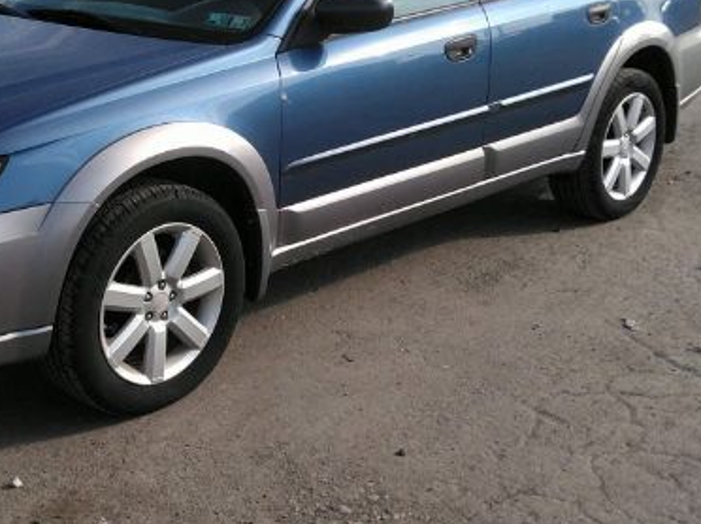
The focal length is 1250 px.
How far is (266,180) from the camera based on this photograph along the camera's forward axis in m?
4.28

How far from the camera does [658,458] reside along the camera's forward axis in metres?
4.02

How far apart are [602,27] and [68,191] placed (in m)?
3.02

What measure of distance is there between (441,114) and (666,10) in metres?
1.88

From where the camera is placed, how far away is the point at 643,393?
4.48 meters

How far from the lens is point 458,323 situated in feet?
16.4

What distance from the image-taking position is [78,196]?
367cm

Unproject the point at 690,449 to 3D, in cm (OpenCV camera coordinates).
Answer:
(105, 58, 409)

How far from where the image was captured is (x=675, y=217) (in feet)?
21.2

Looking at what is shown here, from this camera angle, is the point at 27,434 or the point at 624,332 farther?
the point at 624,332

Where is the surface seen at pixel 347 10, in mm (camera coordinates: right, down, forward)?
(-10, -862, 4259)

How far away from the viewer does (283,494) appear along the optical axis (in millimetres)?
3703

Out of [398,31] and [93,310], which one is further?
[398,31]

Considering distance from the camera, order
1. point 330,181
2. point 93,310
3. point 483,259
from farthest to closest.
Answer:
point 483,259 → point 330,181 → point 93,310

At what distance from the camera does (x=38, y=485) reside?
12.1 ft

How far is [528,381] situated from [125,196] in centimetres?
161

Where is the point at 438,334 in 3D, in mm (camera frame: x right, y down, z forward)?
(330, 275, 4894)

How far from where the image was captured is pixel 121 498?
143 inches

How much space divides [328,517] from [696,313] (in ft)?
7.33

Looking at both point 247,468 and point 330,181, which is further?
point 330,181

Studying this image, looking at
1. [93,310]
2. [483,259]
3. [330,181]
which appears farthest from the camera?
[483,259]

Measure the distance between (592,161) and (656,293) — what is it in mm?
843

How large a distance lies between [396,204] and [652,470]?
1.46 m
